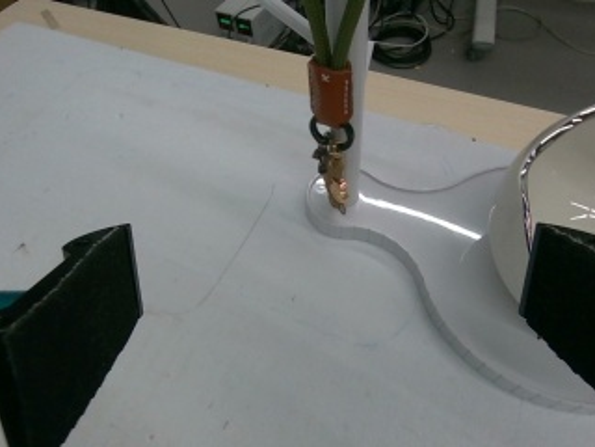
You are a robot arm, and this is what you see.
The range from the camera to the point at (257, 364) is 10.0 in.
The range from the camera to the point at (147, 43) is 19.1 in.
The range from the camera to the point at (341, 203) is 11.0 in.
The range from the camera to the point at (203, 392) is 9.7 in.
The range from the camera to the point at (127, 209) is 13.0 in.
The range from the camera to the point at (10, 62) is 18.5 in.
